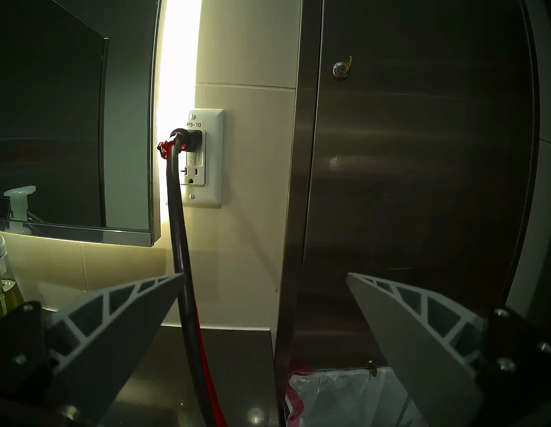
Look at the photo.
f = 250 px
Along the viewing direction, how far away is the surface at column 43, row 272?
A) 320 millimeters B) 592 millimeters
A)
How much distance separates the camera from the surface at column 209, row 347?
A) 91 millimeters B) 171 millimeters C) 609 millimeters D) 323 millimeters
D)
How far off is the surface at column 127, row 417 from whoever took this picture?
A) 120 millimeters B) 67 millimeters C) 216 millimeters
C)
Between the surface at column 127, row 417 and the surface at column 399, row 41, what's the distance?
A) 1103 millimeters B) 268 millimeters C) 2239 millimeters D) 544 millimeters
D)
